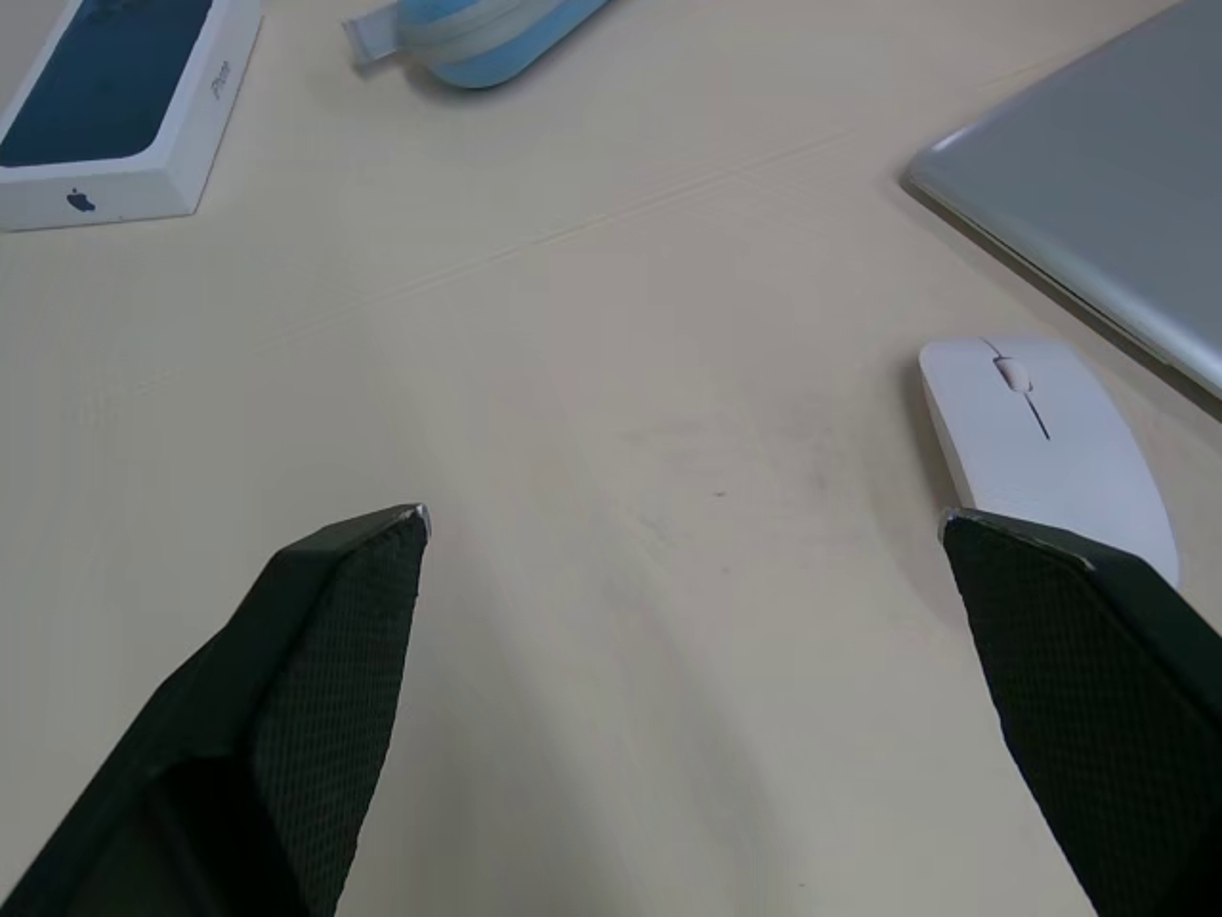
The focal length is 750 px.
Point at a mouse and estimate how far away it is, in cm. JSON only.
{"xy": [1041, 449], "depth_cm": 23.6}
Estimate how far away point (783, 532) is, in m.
0.24
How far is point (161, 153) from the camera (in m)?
0.34
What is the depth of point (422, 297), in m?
0.33
